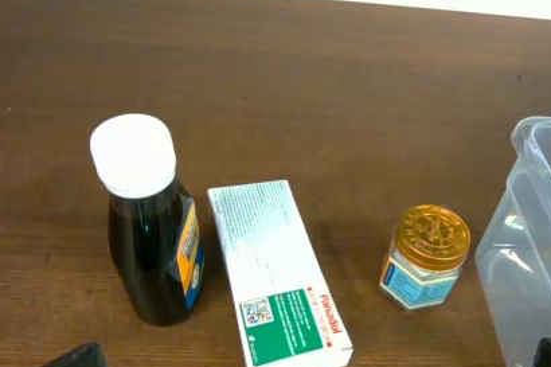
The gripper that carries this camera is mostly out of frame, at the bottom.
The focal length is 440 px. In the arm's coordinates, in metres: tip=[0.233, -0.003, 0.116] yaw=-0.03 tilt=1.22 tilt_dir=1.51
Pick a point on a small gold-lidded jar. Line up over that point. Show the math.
Small gold-lidded jar: pixel (428, 250)
Where the gripper would land: below the picture
Error right in the picture ≈ 0.064 m
Error up in the picture ≈ 0.101 m
Picture right, in the arm's axes = (cos(yaw), sin(yaw)) = (cos(-0.03), sin(-0.03)) = (1.000, -0.030)
Picture up, in the arm's axes = (-sin(yaw), cos(yaw)) = (0.030, 1.000)
Move = error right * picture right + error up * picture up = 0.064 * (1.000, -0.030) + 0.101 * (0.030, 1.000) = (0.067, 0.099) m
Goal = tip + move = (0.233, -0.003) + (0.067, 0.099) = (0.300, 0.096) m
Distance to move = sqrt(0.067^2 + 0.099^2) = 0.120 m
Lined up before the move (within 0.02 m)? 0.120 >= 0.02, so no
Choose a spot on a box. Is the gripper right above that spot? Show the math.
Box: pixel (297, 344)
Where the gripper would land: below the picture
Error right in the picture ≈ -0.001 m
Error up in the picture ≈ 0.056 m
Picture right, in the arm's axes = (cos(yaw), sin(yaw)) = (cos(-0.03), sin(-0.03)) = (1.000, -0.030)
Picture up, in the arm's axes = (-sin(yaw), cos(yaw)) = (0.030, 1.000)
Move = error right * picture right + error up * picture up = -0.001 * (1.000, -0.030) + 0.056 * (0.030, 1.000) = (0.001, 0.056) m
Goal = tip + move = (0.233, -0.003) + (0.001, 0.056) = (0.234, 0.053) m
Distance to move = sqrt(0.001^2 + 0.056^2) = 0.056 m
Lined up (within 0.02 m)? 0.056 >= 0.02, so no
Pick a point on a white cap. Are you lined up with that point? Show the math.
White cap: pixel (129, 140)
Where the gripper would land: below the picture
Error right in the picture ≈ -0.074 m
Error up in the picture ≈ 0.096 m
Picture right, in the arm's axes = (cos(yaw), sin(yaw)) = (cos(-0.03), sin(-0.03)) = (1.000, -0.030)
Picture up, in the arm's axes = (-sin(yaw), cos(yaw)) = (0.030, 1.000)
Move = error right * picture right + error up * picture up = -0.074 * (1.000, -0.030) + 0.096 * (0.030, 1.000) = (-0.071, 0.098) m
Goal = tip + move = (0.233, -0.003) + (-0.071, 0.098) = (0.162, 0.095) m
Distance to move = sqrt((-0.071)^2 + 0.098^2) = 0.121 m
Lined up (within 0.02 m)? 0.121 >= 0.02, so no
